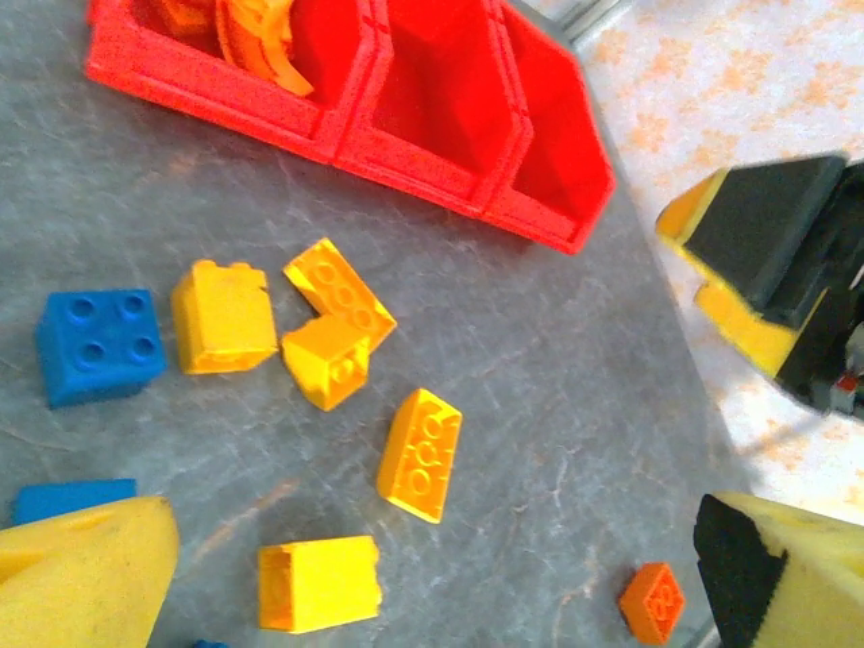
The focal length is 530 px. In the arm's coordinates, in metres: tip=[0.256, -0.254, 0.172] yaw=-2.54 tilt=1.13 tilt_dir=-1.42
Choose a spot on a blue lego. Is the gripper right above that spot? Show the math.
Blue lego: at (97, 338)
Spot straight below the gripper: (150, 570)
Error right in the image ≈ -0.045 m
Error up in the image ≈ 0.069 m
Image right, in the arm's axes = (cos(yaw), sin(yaw)) = (cos(-2.54), sin(-2.54)) = (-0.824, -0.566)
Image up, in the arm's axes = (-sin(yaw), cos(yaw)) = (0.566, -0.824)
Move = error right × image right + error up × image up = -0.045 × (-0.824, -0.566) + 0.069 × (0.566, -0.824) = (0.076, -0.031) m
New position = tip + move = (0.256, -0.254) + (0.076, -0.031) = (0.332, -0.285) m
Length of the move = √(0.076² + (-0.031)²) = 0.082 m
Lined up (within 0.02 m)? 0.082 ≥ 0.02, so no
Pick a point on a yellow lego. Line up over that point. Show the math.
Yellow lego: at (319, 583)
Spot straight below the gripper: (150, 570)
Error right in the image ≈ 0.055 m
Error up in the image ≈ -0.004 m
Image right, in the arm's axes = (cos(yaw), sin(yaw)) = (cos(-2.54), sin(-2.54)) = (-0.824, -0.566)
Image up, in the arm's axes = (-sin(yaw), cos(yaw)) = (0.566, -0.824)
Move = error right × image right + error up × image up = 0.055 × (-0.824, -0.566) + (-0.004) × (0.566, -0.824) = (-0.048, -0.028) m
New position = tip + move = (0.256, -0.254) + (-0.048, -0.028) = (0.208, -0.282) m
Length of the move = √((-0.048)² + (-0.028)²) = 0.056 m
Already lined up (within 0.02 m)? 0.056 ≥ 0.02, so no
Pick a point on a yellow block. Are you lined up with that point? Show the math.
Yellow block: at (424, 431)
Spot straight below the gripper: (150, 570)
Error right in the image ≈ 0.115 m
Error up in the image ≈ 0.072 m
Image right, in the arm's axes = (cos(yaw), sin(yaw)) = (cos(-2.54), sin(-2.54)) = (-0.824, -0.566)
Image up, in the arm's axes = (-sin(yaw), cos(yaw)) = (0.566, -0.824)
Move = error right × image right + error up × image up = 0.115 × (-0.824, -0.566) + 0.072 × (0.566, -0.824) = (-0.054, -0.124) m
New position = tip + move = (0.256, -0.254) + (-0.054, -0.124) = (0.202, -0.378) m
Length of the move = √((-0.054)² + (-0.124)²) = 0.135 m
Lined up (within 0.02 m)? 0.135 ≥ 0.02, so no
